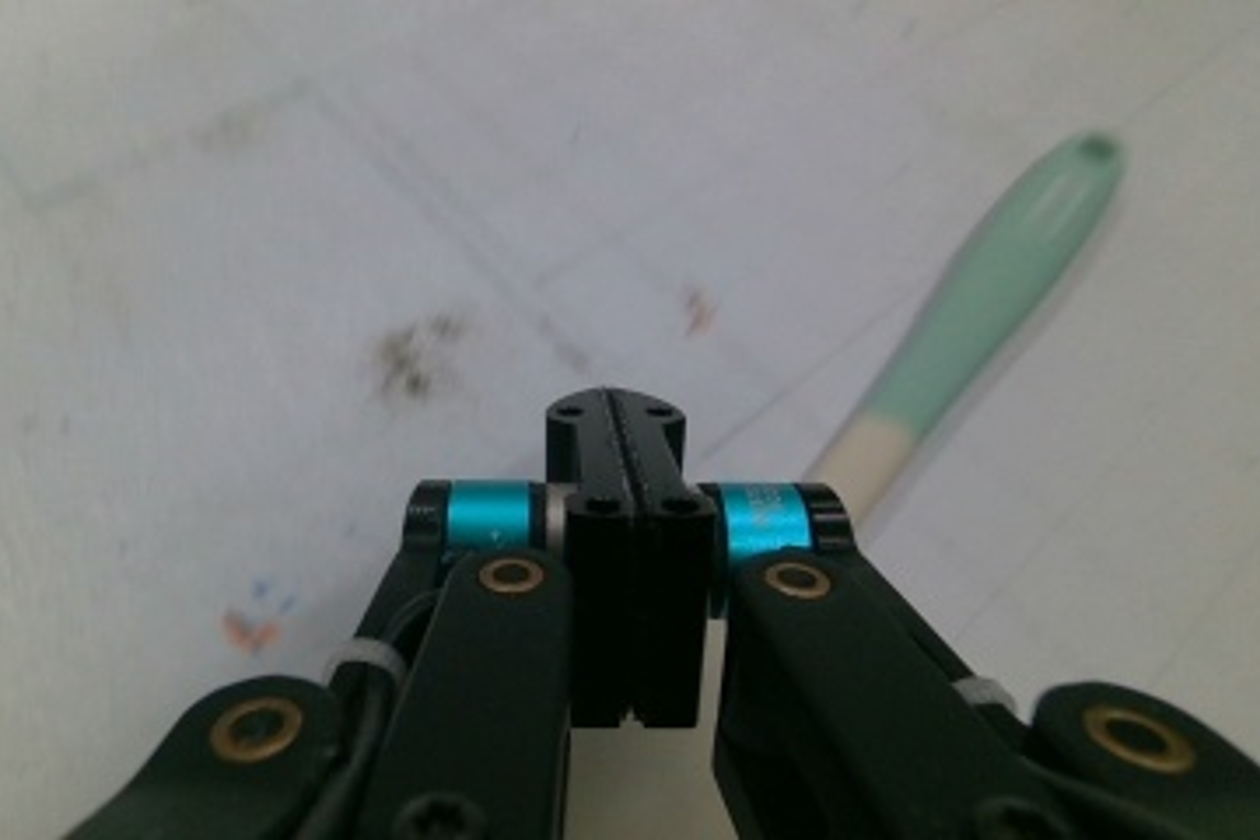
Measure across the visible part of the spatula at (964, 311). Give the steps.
True span ≈ 1.7 cm
Endpoints: (936, 290), (1006, 342)
Apparent span = √((1006 - 936)² + (342 - 290)²) = 87 px
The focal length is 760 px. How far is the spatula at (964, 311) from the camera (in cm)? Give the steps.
Depth = focal length × true span / apparent span = 760 × 1.7 / 87 = 14.9 cm
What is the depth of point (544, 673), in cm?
5.8
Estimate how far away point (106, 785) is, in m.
0.101
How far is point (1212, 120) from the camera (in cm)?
19.2
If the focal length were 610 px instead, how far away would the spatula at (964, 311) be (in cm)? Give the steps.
Depth = focal length × true span / apparent span = 610 × 1.7 / 87 = 11.9 cm
